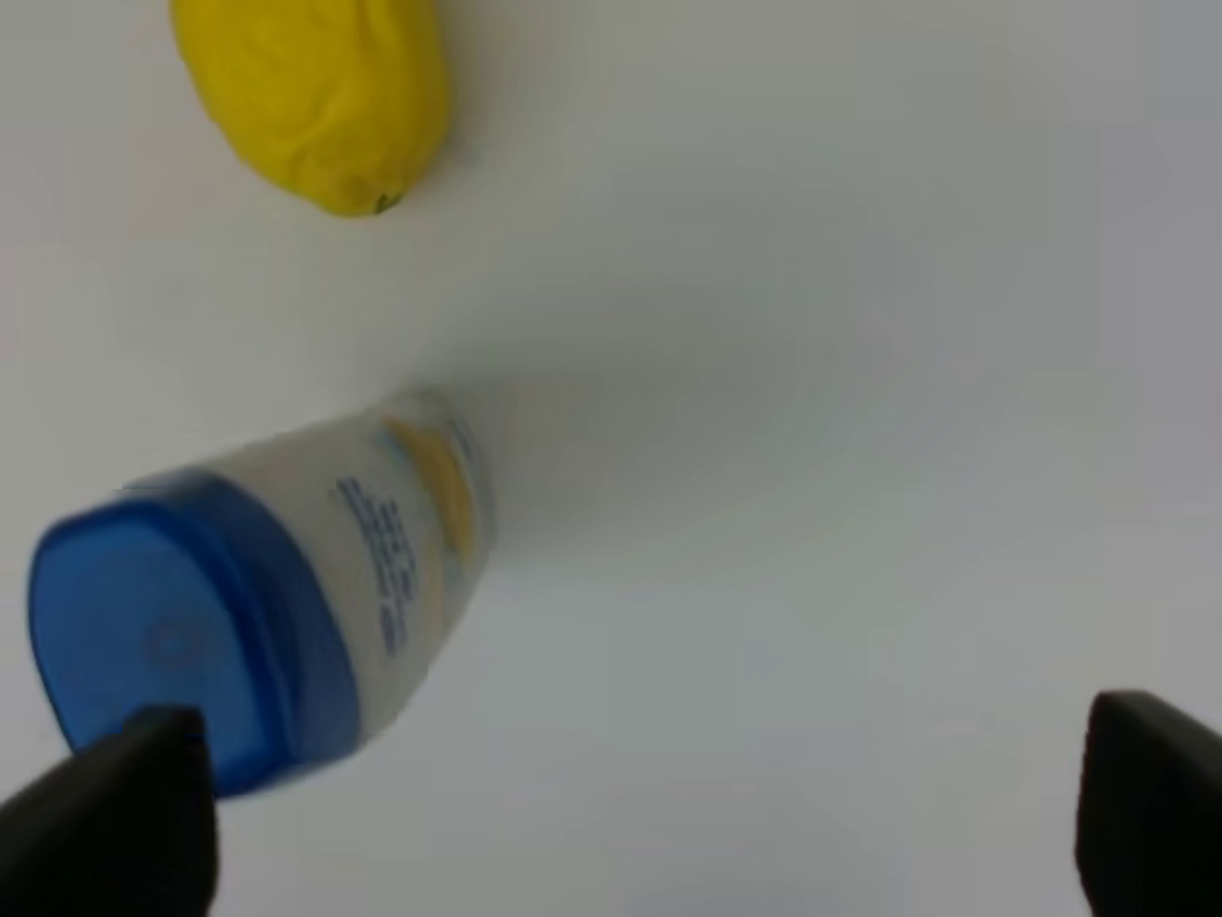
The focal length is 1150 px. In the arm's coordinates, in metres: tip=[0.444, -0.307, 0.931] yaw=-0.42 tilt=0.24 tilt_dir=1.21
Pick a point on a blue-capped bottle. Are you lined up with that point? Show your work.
Blue-capped bottle: at (277, 587)
Spot straight below the gripper: (633, 466)
Offset right in the image ≈ -0.053 m
Offset up in the image ≈ 0.007 m (as if seen from straight overhead; perspective puts the point's pixel below the landing spot)
Image right, in the arm's axes = (cos(yaw), sin(yaw)) = (cos(-0.42), sin(-0.42)) = (0.913, -0.408)
Image up, in the arm's axes = (-sin(yaw), cos(yaw)) = (0.408, 0.913)
Move = offset right * image right + offset up * image up = -0.053 * (0.913, -0.408) + 0.007 * (0.408, 0.913) = (-0.046, 0.028) m
Goal = tip + move = (0.444, -0.307) + (-0.046, 0.028) = (0.398, -0.279) m
Length of the move = sqrt((-0.046)^2 + 0.028^2) = 0.054 m
Lined up (within 0.02 m)? 0.054 >= 0.02, so no
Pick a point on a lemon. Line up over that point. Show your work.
Lemon: at (325, 90)
Spot straight below the gripper: (633, 466)
Offset right in the image ≈ -0.070 m
Offset up in the image ≈ 0.093 m
Image right, in the arm's axes = (cos(yaw), sin(yaw)) = (cos(-0.42), sin(-0.42)) = (0.913, -0.408)
Image up, in the arm's axes = (-sin(yaw), cos(yaw)) = (0.408, 0.913)
Move = offset right * image right + offset up * image up = -0.070 * (0.913, -0.408) + 0.093 * (0.408, 0.913) = (-0.026, 0.113) m
Goal = tip + move = (0.444, -0.307) + (-0.026, 0.113) = (0.418, -0.194) m
Length of the move = sqrt((-0.026)^2 + 0.113^2) = 0.116 m
Already lined up (within 0.02 m)? 0.116 >= 0.02, so no
